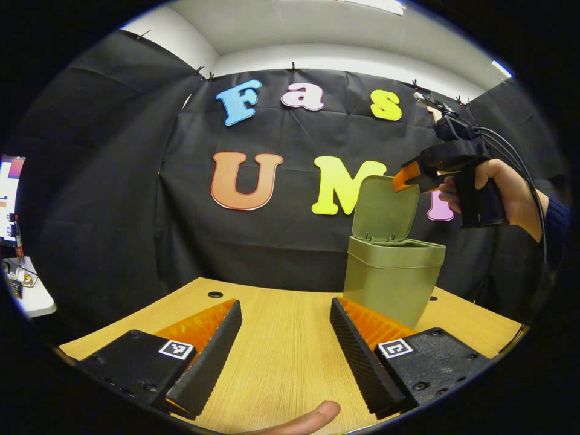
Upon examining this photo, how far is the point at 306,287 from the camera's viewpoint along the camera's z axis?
2.439ft

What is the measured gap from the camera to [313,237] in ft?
2.520

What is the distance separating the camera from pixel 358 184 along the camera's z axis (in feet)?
2.639

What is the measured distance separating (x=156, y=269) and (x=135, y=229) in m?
0.218

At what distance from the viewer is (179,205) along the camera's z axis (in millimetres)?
721

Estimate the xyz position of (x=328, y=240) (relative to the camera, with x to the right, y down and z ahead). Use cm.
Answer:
(15.9, 10.4, 76.8)

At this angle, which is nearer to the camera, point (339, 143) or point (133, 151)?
point (133, 151)

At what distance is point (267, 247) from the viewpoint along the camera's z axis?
0.754 m

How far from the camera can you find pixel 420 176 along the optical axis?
25.4 cm

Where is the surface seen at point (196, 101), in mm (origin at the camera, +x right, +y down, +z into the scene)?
(-504, -725, 778)

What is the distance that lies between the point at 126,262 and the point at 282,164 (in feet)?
2.589

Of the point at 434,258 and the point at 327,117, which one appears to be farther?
the point at 327,117

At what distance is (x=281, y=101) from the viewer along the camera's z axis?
815mm

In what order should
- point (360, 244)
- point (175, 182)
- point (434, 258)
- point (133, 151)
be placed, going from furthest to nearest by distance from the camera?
point (175, 182), point (133, 151), point (360, 244), point (434, 258)

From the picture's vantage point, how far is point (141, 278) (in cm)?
57.0

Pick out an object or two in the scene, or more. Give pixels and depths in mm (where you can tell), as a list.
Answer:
- wooden table (279, 338): 335 mm
- screen (6, 196)
- white side desk (28, 290)
- olive-green desktop bin (393, 284): 286 mm

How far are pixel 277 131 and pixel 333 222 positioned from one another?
0.528 meters

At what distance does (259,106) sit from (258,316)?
3.254 feet
